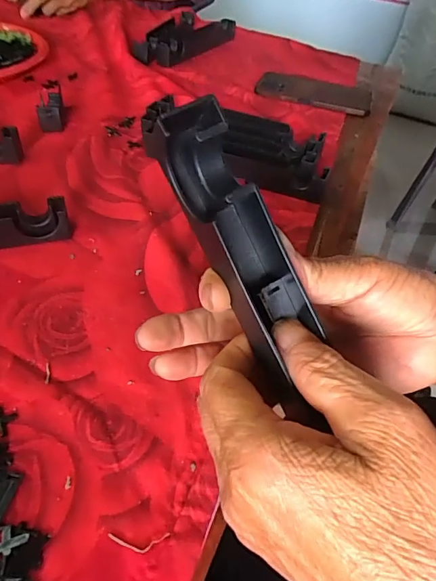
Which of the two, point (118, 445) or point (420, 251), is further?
point (420, 251)

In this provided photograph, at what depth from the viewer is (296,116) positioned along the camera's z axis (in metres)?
0.56

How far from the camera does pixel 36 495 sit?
233 mm

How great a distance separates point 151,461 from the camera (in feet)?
0.81

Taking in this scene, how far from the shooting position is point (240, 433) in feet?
0.49

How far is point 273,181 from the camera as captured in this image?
433 millimetres

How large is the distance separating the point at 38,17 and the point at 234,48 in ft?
1.13

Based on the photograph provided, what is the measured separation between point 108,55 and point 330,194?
421 mm

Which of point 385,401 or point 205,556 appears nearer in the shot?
point 385,401

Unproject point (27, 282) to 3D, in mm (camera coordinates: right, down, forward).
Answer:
(-149, -6, 337)

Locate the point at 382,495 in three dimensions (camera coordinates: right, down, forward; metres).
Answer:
(0.049, 0.061, 0.127)

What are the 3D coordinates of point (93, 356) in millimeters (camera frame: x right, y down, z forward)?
(-86, 45, 296)

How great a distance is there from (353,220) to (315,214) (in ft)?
0.17

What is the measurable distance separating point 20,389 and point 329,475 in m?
0.21

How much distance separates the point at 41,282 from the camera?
1.111 feet

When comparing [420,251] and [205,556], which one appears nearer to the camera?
[205,556]

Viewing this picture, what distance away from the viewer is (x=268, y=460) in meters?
0.14

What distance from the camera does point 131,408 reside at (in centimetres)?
27.1

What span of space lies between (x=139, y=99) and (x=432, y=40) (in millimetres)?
1384

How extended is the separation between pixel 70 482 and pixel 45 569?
4.2cm

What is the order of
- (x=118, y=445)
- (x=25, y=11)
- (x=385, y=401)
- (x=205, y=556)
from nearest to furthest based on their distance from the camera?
1. (x=385, y=401)
2. (x=205, y=556)
3. (x=118, y=445)
4. (x=25, y=11)

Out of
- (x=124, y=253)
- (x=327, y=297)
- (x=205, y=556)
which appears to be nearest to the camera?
(x=327, y=297)

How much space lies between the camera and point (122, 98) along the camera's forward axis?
54.8cm
